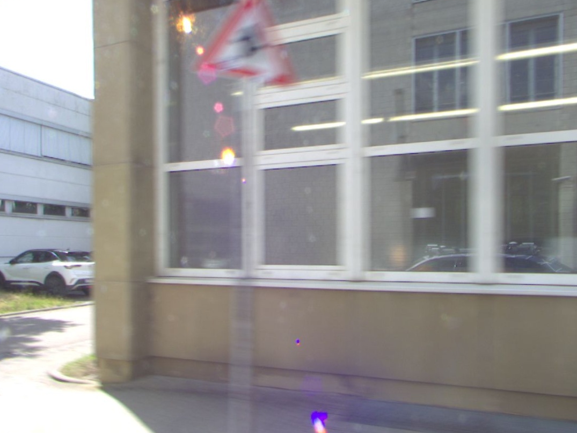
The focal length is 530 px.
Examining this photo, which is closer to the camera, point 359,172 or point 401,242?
point 359,172

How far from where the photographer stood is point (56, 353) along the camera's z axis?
25.0 feet

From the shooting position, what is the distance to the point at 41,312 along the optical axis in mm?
12472

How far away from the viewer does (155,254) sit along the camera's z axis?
19.4ft

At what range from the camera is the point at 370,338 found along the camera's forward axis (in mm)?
4905

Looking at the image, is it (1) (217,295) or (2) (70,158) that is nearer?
(1) (217,295)

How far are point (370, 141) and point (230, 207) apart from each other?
2920 mm

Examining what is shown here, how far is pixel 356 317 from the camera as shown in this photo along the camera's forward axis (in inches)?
196

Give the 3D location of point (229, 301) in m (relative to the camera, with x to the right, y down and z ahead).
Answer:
(-0.62, 0.86, 5.49)

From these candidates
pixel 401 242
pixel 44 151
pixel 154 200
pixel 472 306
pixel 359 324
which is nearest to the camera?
pixel 472 306

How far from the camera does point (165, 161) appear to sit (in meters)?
6.09

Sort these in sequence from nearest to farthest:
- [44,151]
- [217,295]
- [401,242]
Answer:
[217,295]
[401,242]
[44,151]

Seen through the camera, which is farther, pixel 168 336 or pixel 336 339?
pixel 168 336

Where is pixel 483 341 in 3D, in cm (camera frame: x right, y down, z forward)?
(167, 104, 453)

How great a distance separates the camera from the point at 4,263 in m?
17.0

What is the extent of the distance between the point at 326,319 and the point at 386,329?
0.57m

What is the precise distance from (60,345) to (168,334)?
145 inches

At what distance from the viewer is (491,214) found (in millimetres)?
4715

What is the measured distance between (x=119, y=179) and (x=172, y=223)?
76cm

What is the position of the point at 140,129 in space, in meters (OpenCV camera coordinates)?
(-1.62, -0.91, 5.77)

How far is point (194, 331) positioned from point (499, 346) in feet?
9.98

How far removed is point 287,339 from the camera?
17.0 feet

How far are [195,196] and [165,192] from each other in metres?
0.53
